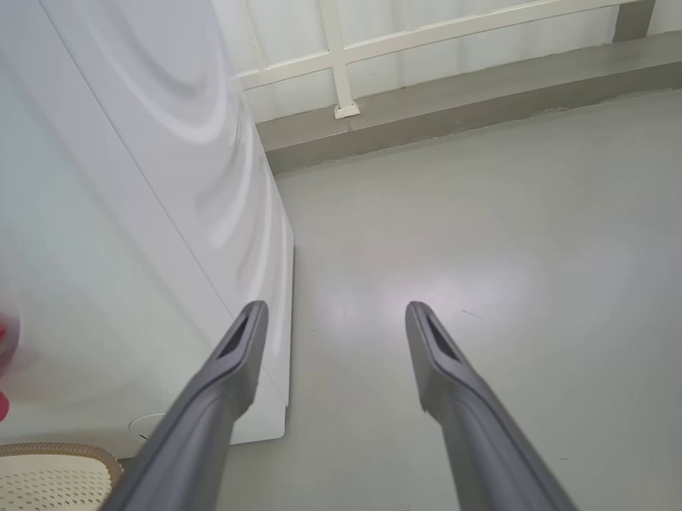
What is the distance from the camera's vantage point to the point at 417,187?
775mm

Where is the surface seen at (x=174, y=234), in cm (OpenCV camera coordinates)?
(-12.4, -1.6, 25.2)

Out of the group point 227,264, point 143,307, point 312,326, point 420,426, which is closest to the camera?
point 143,307

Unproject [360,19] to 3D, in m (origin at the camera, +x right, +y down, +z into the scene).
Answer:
(0.050, -0.619, 0.902)

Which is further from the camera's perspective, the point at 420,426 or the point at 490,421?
the point at 420,426

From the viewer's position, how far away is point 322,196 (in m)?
0.825

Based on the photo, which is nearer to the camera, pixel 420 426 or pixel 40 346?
pixel 40 346

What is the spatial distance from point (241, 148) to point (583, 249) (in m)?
0.539

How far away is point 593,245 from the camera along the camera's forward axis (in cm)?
56.1

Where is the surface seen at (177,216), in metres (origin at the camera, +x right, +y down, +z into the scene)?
(-0.126, -0.030, 0.262)

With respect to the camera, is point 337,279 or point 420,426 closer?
point 420,426

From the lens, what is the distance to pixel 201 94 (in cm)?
35.0

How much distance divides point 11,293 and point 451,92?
1.017 meters

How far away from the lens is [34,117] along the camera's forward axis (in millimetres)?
153

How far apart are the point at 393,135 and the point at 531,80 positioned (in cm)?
38.4

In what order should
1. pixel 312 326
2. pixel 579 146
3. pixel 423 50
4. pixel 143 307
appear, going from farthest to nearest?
pixel 423 50, pixel 579 146, pixel 312 326, pixel 143 307

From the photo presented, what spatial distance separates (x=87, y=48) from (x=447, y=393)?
25.4cm

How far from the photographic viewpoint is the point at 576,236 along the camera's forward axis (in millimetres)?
582

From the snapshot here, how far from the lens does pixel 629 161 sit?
686 millimetres

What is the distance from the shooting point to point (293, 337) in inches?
21.70

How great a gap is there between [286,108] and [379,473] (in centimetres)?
94.6

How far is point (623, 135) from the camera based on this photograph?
0.750 m

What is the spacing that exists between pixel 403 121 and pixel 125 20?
2.485 ft
